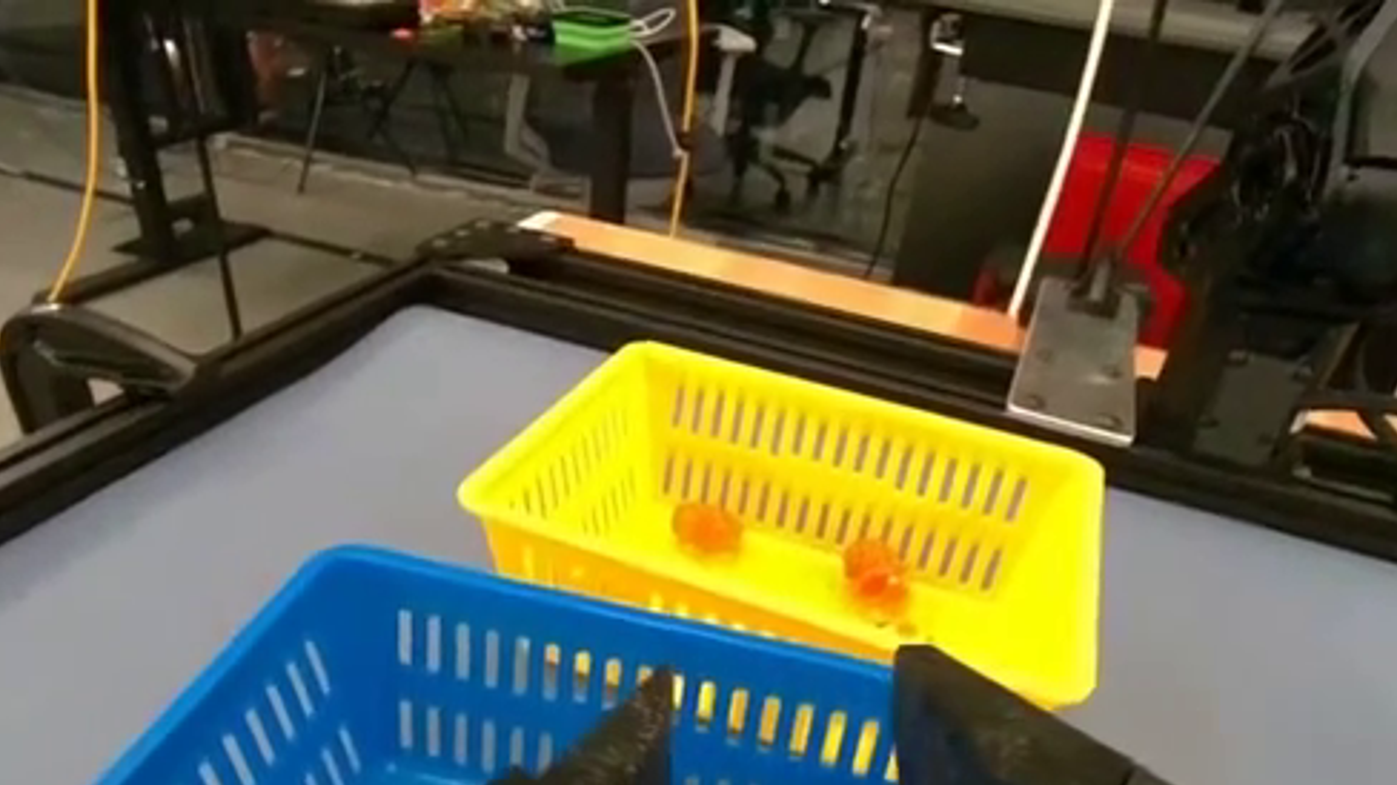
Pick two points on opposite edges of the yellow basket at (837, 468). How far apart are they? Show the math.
Physical span ≈ 15.1 cm
Edge pixels: (510, 442), (1097, 584)
Apparent span = √((1097 - 510)² + (584 - 442)²) = 604 px
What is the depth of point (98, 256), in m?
2.526
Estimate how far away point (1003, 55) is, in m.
0.721
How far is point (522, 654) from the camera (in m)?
0.215
